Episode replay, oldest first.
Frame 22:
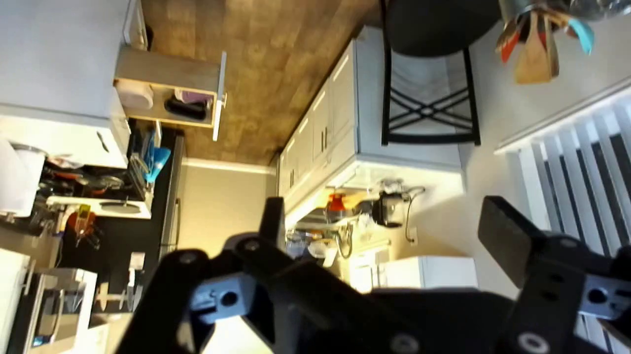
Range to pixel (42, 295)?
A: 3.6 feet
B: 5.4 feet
B
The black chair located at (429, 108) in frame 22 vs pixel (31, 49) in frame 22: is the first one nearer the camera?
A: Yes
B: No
B
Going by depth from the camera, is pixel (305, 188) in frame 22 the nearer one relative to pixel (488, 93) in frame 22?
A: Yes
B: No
B
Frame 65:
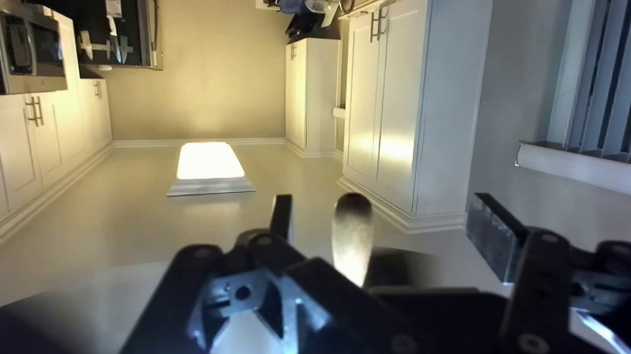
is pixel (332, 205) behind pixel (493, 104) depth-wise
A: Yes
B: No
A
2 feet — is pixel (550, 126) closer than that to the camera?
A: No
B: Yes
A
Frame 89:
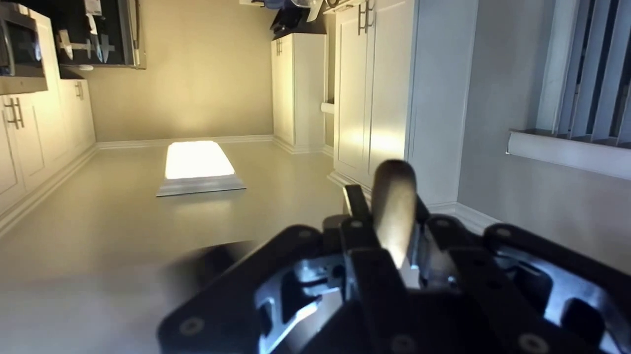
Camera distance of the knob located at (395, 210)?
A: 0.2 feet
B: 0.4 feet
B
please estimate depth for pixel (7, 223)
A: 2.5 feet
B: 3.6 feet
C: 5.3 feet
C
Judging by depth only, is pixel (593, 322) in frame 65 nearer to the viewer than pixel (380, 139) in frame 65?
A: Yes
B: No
A
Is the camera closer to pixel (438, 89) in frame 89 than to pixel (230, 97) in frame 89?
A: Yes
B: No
A
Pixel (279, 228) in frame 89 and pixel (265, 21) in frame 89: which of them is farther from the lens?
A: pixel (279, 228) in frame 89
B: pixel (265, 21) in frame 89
B
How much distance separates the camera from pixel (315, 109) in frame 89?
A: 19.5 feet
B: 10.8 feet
B
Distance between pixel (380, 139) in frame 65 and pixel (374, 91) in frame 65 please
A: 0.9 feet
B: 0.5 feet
A
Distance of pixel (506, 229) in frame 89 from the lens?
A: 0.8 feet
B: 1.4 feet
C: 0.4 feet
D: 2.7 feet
C
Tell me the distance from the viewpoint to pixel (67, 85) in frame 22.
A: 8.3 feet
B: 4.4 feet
B
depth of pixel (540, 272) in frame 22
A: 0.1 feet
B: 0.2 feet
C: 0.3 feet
C
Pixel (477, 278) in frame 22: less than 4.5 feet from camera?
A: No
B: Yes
A
